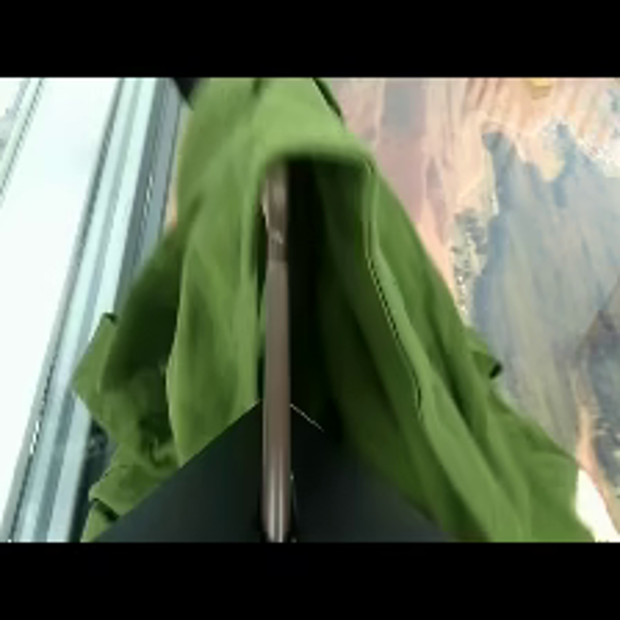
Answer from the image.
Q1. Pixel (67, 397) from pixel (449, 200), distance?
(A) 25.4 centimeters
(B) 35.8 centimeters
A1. (B)

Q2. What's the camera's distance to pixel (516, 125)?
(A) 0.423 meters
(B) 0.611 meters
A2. (B)

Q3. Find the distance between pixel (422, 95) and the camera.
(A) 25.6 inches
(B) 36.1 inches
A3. (A)

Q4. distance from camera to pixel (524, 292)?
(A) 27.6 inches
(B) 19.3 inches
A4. (B)

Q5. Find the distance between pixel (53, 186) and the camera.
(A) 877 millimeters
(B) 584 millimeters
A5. (B)

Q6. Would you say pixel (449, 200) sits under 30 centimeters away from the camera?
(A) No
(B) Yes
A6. (A)

